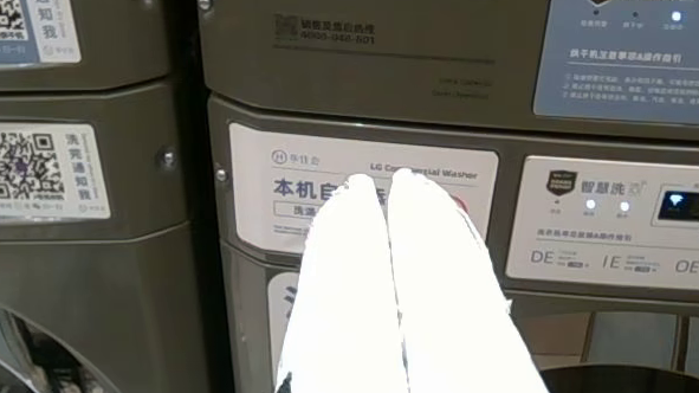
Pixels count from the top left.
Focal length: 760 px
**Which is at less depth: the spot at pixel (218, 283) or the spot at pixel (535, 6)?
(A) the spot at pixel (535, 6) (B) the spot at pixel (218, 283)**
A

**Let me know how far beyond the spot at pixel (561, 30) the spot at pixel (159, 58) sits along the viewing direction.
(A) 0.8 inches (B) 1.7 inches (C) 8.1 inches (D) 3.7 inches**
D

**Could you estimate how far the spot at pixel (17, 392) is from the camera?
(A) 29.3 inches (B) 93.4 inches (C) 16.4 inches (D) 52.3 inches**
A

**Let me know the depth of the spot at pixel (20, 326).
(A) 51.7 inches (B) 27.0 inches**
B

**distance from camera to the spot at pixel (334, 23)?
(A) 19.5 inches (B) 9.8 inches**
A

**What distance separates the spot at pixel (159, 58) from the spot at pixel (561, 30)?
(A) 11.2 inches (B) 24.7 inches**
A

